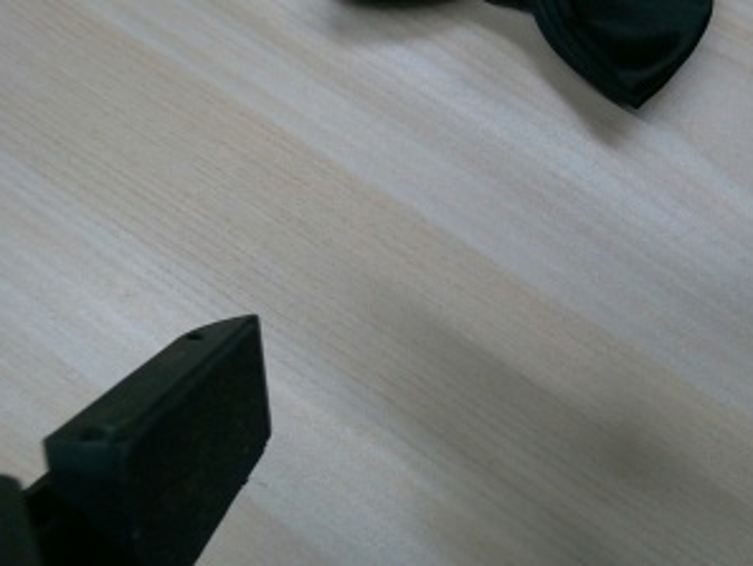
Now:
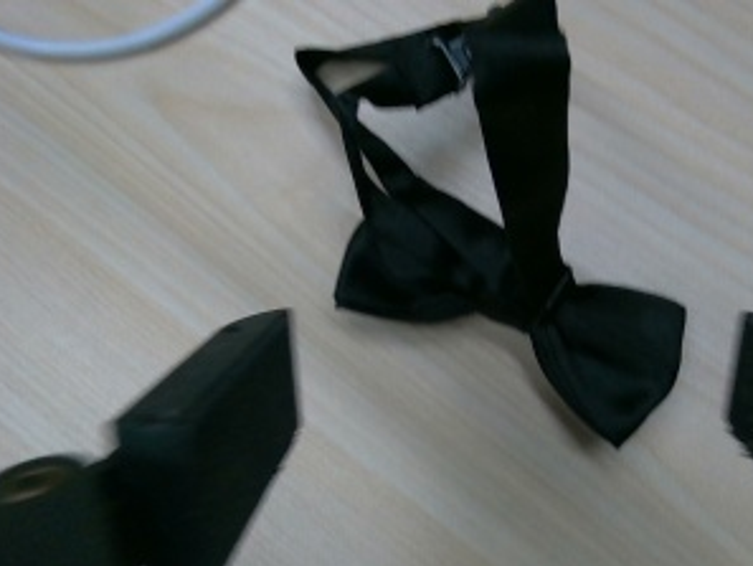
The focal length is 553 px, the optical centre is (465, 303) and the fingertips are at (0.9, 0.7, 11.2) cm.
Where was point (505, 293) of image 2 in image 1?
out of view
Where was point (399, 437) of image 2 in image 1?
[388, 140]
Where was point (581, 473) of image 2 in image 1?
[598, 159]
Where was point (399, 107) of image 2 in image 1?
out of view
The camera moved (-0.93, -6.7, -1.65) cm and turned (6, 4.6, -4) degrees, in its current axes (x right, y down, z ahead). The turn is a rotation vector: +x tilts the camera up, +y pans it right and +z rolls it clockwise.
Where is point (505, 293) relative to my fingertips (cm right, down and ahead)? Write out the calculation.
In image 1: out of view, so can't triangulate
Depth by eye ≈ 16.1 cm
Right of the camera = (x − centre x) × depth ÷ focal length = (505 − 465) × 16.1 ÷ 553 = 1.2 cm
Down from the camera = (y − centre y) × depth ÷ focal length = (293 − 303) × 16.1 ÷ 553 = -0.3 cm
Offset = (right, down, depth) − fingertips = (1.2, -0.3, 16.1) − (0.9, 0.7, 11.2) = (0.3, -1.0, 4.9) cm
Between the fingers? no
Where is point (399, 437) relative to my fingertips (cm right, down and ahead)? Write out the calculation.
In image 1: (388, 140)
Lens distortion: small
Without the rotation = (388, 140) rotated by (-6, -4.6, 4) degrees = (354, 193)
Shift in y = 193 − 437 = -244 px
Pixels from centre = 193 − 303 = -110 px
Depth = (focal length × move down − pixels from centre × move ahead) ÷ shift = (553 × (-6.7) − (-110) × (-1.65)) ÷ (-244) = (-3705.1 − 181.5) ÷ (-244) = -3886.6 ÷ (-244) = 15.9 cm
Right of the camera = (x − centre x) × depth ÷ focal length = (399 − 465) × 15.9 ÷ 553 = -1.9 cm
Down from the camera = (y − centre y) × depth ÷ focal length = (437 − 303) × 15.9 ÷ 553 = 3.9 cm
Offset = (right, down, depth) − fingertips = (-1.9, 3.9, 15.9) − (0.9, 0.7, 11.2) = (-2.8, 3.2, 4.7) cm
Between the fingers? no
